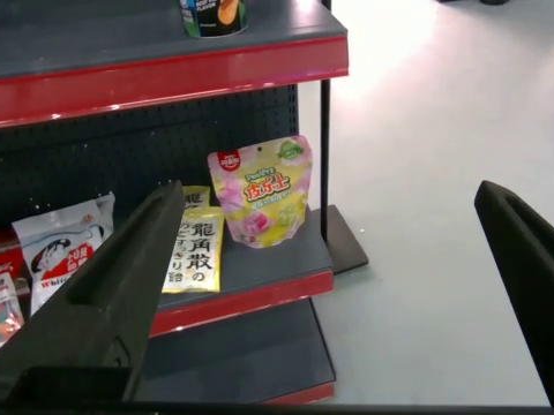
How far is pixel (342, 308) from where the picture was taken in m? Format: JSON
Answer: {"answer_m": 1.24}
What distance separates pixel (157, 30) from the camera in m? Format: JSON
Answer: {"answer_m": 0.41}
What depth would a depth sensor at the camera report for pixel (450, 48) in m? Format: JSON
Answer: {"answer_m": 2.45}
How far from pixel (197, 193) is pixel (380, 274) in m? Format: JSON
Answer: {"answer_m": 0.77}
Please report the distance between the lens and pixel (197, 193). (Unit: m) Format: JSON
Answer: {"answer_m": 0.83}
